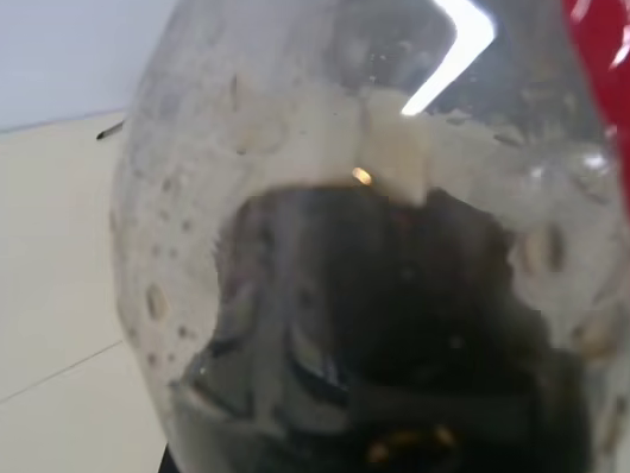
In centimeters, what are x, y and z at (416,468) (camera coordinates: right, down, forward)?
(1.6, 3.7, 7.3)

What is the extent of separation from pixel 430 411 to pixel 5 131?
0.547m

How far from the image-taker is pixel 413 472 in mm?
73

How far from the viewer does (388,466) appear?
0.241 feet

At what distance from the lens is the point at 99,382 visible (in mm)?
209

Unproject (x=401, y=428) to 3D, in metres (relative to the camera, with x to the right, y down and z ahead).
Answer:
(0.015, 0.033, 0.079)

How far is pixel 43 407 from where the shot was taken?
0.642 ft

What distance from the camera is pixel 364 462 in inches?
2.92

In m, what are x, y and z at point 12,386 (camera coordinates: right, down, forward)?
(-0.135, 0.067, 0.204)

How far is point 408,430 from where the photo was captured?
7.8cm

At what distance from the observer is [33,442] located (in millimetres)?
180

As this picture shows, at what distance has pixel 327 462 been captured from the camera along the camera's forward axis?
0.246 feet

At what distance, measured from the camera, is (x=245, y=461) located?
0.077 meters
